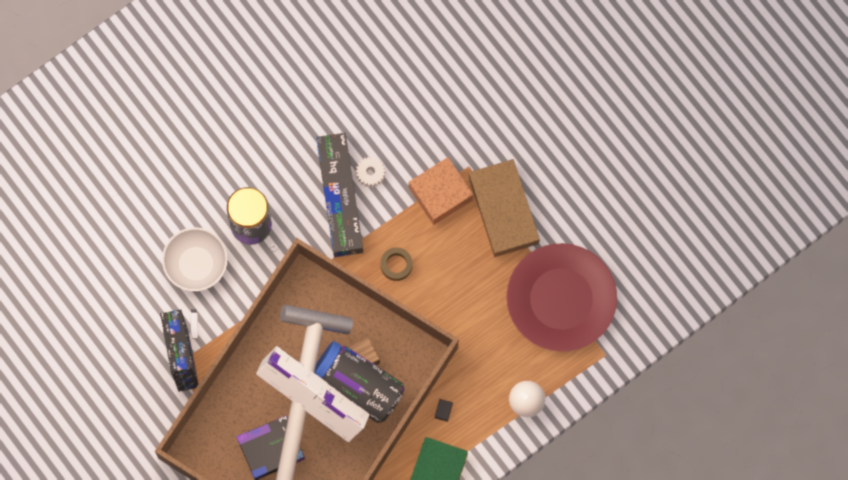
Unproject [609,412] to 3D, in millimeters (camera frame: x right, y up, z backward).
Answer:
(340, -316, -5899)

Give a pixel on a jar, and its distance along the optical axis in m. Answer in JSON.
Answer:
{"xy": [360, 381], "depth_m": 4.930}

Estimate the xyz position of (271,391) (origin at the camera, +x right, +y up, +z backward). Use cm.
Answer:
(-23.9, -23.7, -503.1)

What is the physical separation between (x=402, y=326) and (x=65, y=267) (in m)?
0.541

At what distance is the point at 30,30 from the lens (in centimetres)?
605.8

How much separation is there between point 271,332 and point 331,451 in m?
0.212

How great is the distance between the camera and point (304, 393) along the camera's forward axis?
16.107ft

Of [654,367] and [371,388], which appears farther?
[654,367]

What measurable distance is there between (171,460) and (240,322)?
0.785 feet

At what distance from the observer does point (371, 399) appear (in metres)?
4.934

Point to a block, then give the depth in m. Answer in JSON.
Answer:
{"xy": [443, 410], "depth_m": 5.015}

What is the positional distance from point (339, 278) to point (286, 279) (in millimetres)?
84

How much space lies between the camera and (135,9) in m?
5.174

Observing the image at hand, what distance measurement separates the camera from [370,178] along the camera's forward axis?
509.4 cm

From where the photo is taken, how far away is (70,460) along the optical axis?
16.432ft

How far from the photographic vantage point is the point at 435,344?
16.568ft

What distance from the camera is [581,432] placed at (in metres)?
5.890

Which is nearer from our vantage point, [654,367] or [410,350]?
[410,350]
